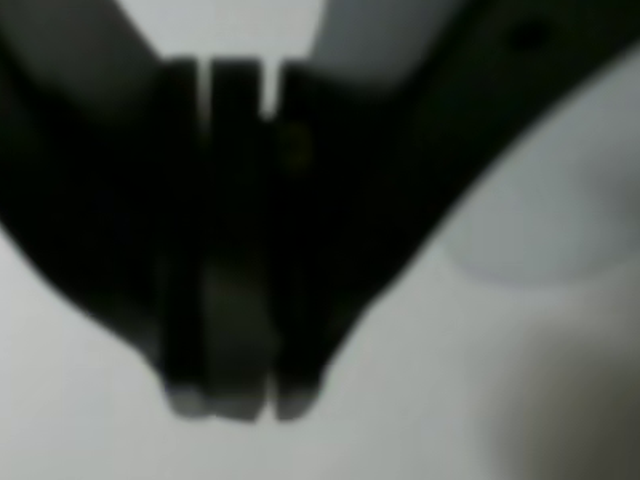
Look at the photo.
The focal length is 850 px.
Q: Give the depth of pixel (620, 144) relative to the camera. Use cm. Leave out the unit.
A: 16.7
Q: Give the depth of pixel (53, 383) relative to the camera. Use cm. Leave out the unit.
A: 17.6
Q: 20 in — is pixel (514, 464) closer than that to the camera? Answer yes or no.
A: Yes
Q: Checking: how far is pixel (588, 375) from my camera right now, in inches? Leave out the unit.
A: 6.8
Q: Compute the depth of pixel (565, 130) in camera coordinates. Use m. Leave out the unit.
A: 0.167
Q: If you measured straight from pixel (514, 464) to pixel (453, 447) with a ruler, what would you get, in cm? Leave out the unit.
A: 1.2
